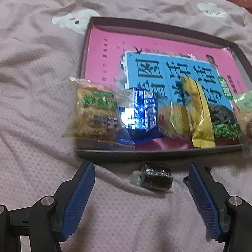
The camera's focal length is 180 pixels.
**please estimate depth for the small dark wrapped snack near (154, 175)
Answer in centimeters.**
17 cm

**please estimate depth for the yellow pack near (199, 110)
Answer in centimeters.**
21 cm

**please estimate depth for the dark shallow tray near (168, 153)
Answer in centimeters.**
17 cm

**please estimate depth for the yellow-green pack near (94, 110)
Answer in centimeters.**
15 cm

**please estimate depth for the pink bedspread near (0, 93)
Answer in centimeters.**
18 cm

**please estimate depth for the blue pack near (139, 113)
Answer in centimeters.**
19 cm

